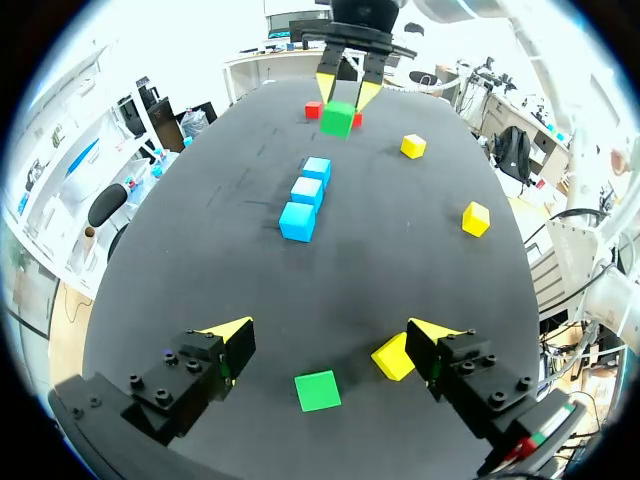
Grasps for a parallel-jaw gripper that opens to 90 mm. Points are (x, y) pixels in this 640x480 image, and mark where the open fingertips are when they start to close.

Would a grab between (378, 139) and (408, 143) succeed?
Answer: No

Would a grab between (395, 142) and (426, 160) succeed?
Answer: Yes

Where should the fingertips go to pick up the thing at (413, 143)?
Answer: [[396, 141], [427, 160]]

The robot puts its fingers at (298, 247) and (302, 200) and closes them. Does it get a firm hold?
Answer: No

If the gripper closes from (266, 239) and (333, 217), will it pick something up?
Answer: Yes

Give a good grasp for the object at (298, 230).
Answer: [[277, 223], [322, 230]]

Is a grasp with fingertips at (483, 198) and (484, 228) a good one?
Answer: No

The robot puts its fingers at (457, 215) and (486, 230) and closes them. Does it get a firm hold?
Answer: Yes

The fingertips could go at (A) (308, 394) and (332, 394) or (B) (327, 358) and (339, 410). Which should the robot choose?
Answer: B

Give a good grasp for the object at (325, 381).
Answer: [[289, 393], [348, 381]]

